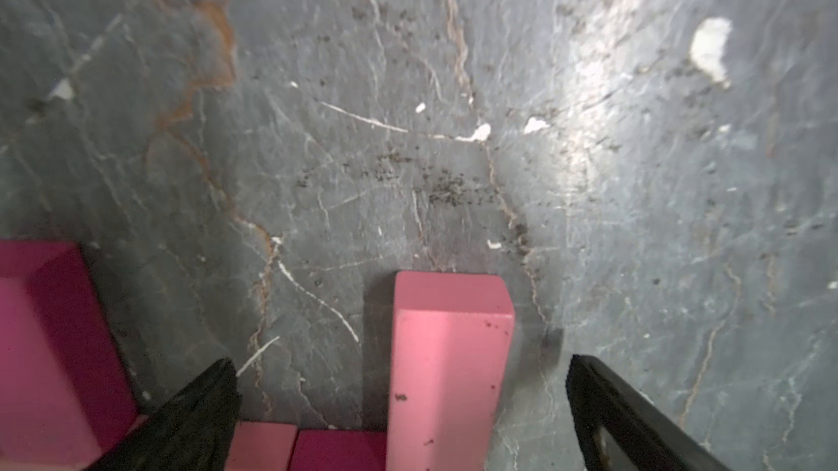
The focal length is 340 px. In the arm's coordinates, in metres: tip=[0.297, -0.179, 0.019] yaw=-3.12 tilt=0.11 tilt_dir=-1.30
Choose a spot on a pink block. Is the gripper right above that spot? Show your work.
Pink block: at (446, 375)
Where the gripper would land: (406, 383)
Gap right in the image ≈ 0.010 m
Gap up in the image ≈ 0.010 m
Image right, in the arm's axes = (cos(yaw), sin(yaw)) = (cos(-3.12), sin(-3.12)) = (-1.000, -0.022)
Image up, in the arm's axes = (-sin(yaw), cos(yaw)) = (0.022, -1.000)
Move = gap right × image right + gap up × image up = 0.010 × (-1.000, -0.022) + 0.010 × (0.022, -1.000) = (-0.010, -0.010) m
New position = tip + move = (0.297, -0.179) + (-0.010, -0.010) = (0.287, -0.189) m
Distance to move = √((-0.010)² + (-0.010)²) = 0.014 m
Lined up (within 0.02 m)? 0.014 < 0.02, so yes
